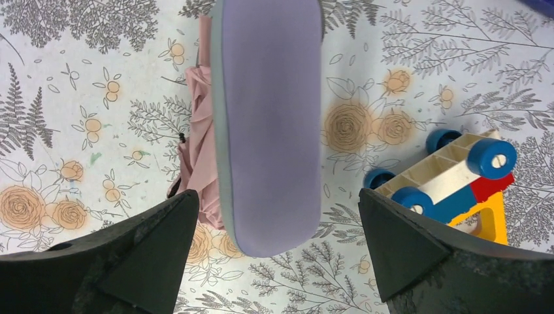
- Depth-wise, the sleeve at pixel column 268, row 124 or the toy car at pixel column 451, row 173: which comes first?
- The sleeve
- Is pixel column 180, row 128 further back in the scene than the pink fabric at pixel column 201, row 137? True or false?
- True
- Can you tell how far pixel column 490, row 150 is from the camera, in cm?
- 18.5cm
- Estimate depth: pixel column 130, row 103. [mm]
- 231mm
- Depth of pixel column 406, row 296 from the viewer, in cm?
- 9.5cm
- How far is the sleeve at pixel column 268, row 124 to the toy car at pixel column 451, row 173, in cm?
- 13.7cm
